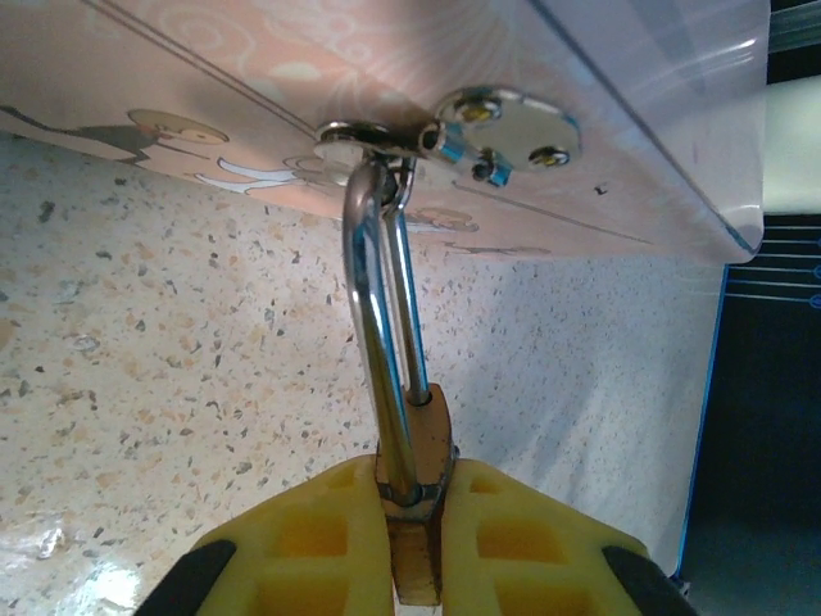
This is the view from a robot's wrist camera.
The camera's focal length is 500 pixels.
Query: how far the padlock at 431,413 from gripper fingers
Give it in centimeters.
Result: 1.5 cm.
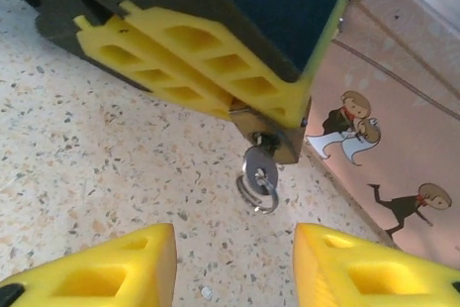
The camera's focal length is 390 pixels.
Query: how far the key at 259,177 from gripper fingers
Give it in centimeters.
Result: 2.1 cm.
